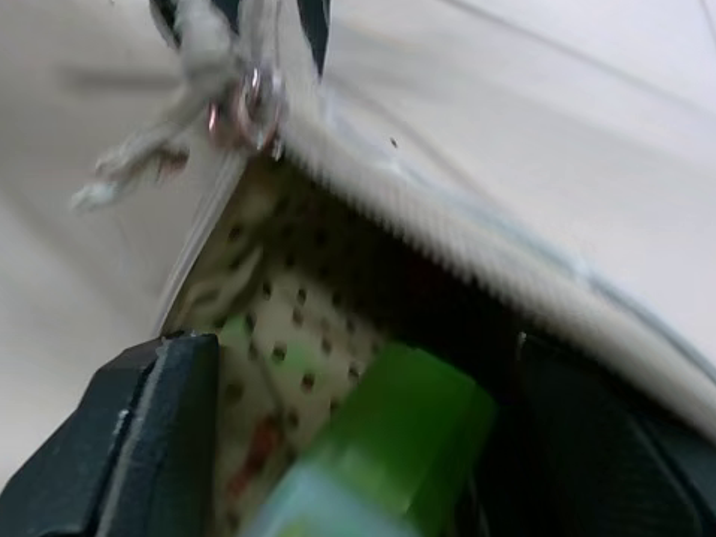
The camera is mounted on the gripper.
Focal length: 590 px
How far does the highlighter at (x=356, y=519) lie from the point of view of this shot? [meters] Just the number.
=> 0.084
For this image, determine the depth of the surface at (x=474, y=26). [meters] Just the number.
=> 0.282
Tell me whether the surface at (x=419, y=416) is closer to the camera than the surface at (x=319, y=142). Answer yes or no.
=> No
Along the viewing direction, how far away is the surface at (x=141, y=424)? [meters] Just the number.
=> 0.064
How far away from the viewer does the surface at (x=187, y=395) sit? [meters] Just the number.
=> 0.076
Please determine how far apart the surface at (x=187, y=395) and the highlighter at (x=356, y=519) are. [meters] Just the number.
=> 0.031
